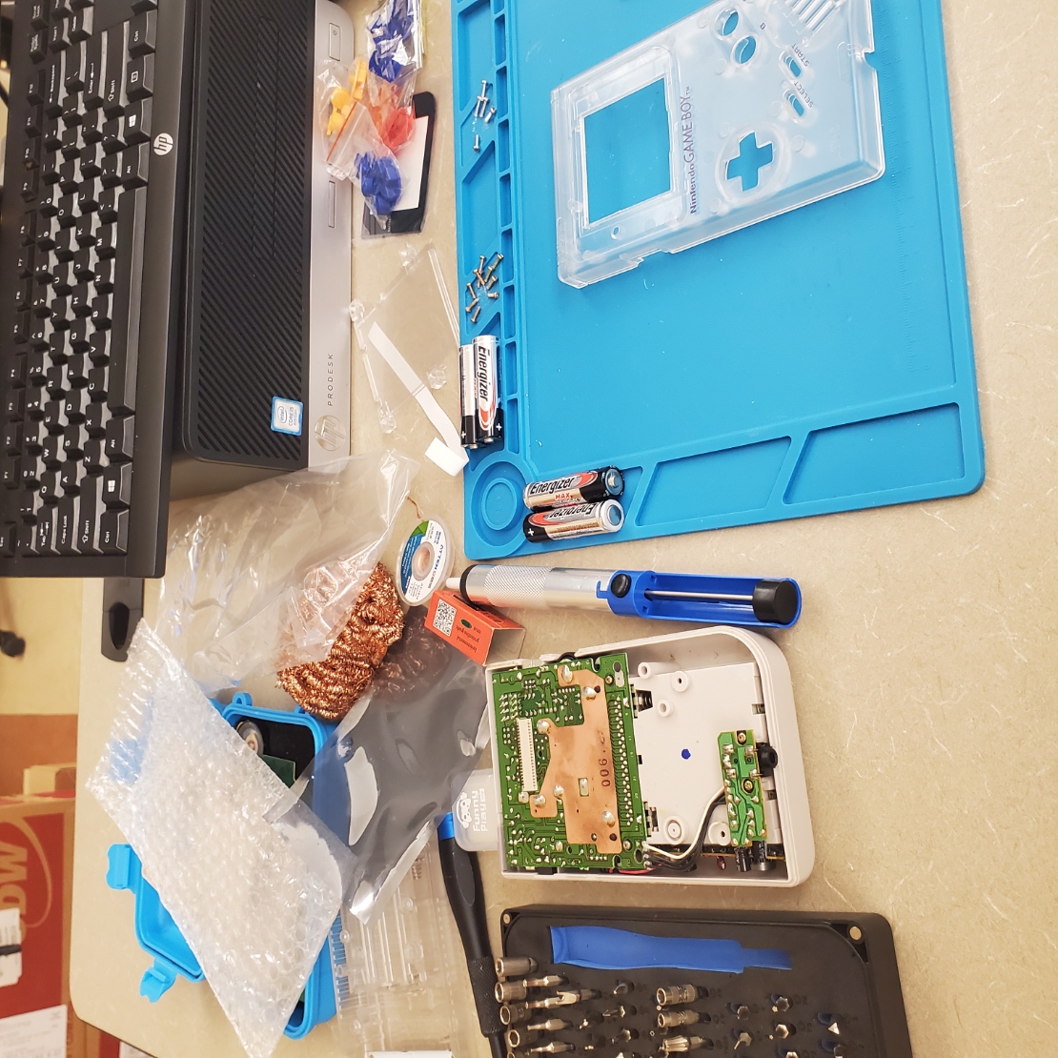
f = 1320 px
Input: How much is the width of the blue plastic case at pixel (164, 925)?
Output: approximately 0.118 meters
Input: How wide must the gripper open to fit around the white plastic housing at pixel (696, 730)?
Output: approximately 0.102 meters
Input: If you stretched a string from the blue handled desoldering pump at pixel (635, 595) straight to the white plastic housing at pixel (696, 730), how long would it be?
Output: approximately 0.060 meters
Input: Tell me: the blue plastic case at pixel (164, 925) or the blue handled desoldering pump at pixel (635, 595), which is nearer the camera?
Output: the blue handled desoldering pump
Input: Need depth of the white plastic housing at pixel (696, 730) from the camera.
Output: approximately 0.494 meters
